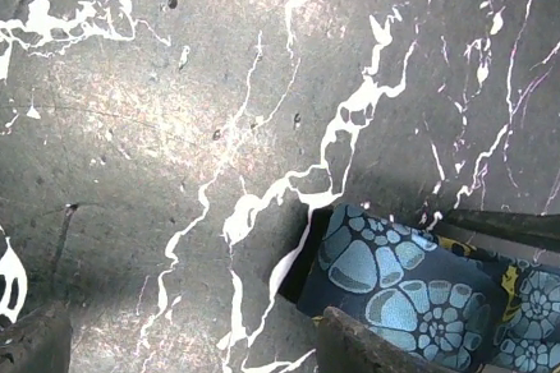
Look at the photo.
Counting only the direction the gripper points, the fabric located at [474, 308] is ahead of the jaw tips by 3.3 cm.
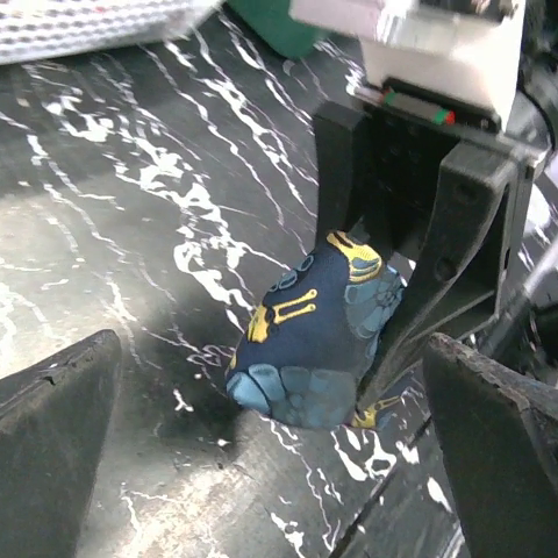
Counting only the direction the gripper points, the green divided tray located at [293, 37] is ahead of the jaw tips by 39.2 cm.
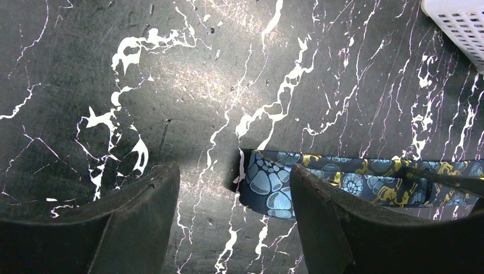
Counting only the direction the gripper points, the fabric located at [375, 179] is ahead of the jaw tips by 6.0 cm.
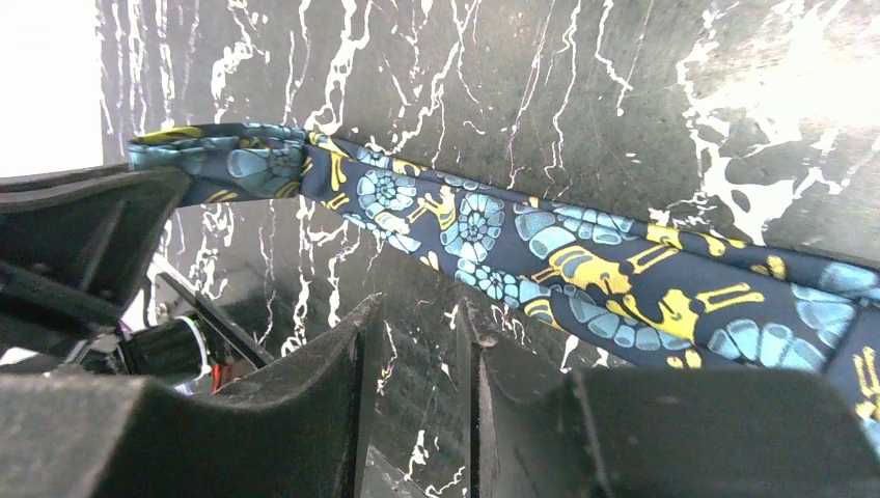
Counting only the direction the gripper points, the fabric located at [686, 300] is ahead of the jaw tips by 1.0 cm.
